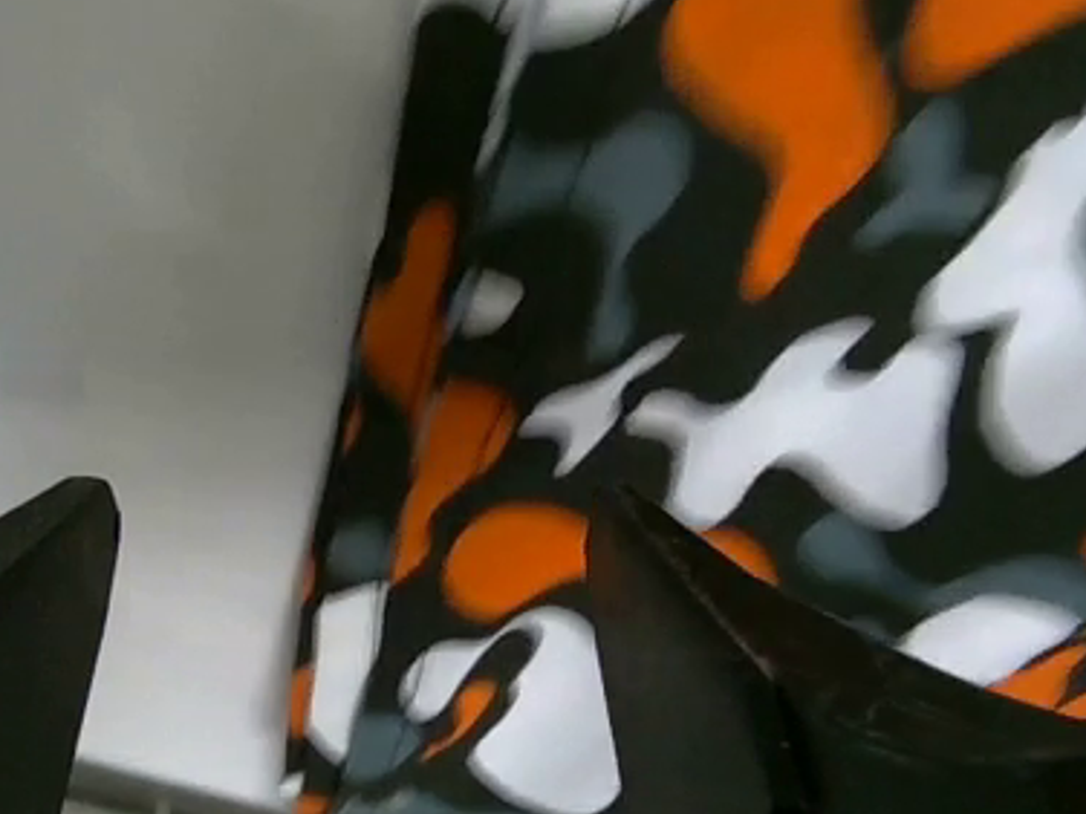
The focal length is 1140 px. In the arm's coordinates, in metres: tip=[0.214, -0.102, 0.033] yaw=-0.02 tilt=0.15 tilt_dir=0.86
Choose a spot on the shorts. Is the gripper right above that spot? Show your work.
Shorts: at (870, 197)
Where the gripper would land: (334, 391)
Offset right in the image ≈ 0.069 m
Offset up in the image ≈ 0.032 m
Image right, in the arm's axes = (cos(yaw), sin(yaw)) = (cos(-0.02), sin(-0.02)) = (1.000, -0.020)
Image up, in the arm's axes = (-sin(yaw), cos(yaw)) = (0.020, 1.000)
Move = offset right × image right + offset up × image up = 0.069 × (1.000, -0.020) + 0.032 × (0.020, 1.000) = (0.070, 0.031) m
New position = tip + move = (0.214, -0.102) + (0.070, 0.031) = (0.284, -0.071) m
Distance to move = √(0.070² + 0.031²) = 0.077 m
Lined up (within 0.02 m)? 0.077 ≥ 0.02, so no
